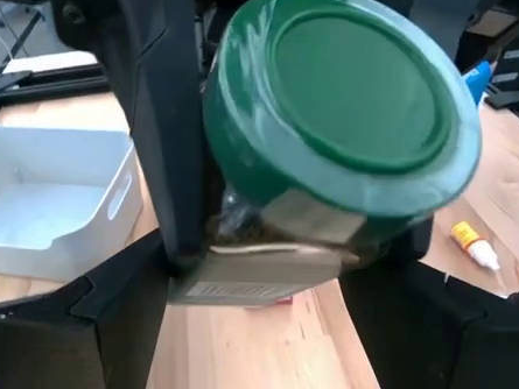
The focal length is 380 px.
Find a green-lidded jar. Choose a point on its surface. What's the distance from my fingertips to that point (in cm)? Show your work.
Where the fingertips would meet: at (256, 248), depth ≈ 11.0 cm
Green-lidded jar: at (341, 115), depth ≈ 6.0 cm
Forward = object depth - fingertip depth = 6.0 - 11.0 = -5.0 cm
Right of the fingertips ≈ 0.9 cm
Down from the fingertips ≈ -3.0 cm
Distance = √(forward² + right² + down²) = √((-5.0)² + 0.9² + (-3.0)²) = 5.9 cm
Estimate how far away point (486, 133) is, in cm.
48.5
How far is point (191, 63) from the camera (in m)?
0.069
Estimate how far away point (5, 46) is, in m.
2.921
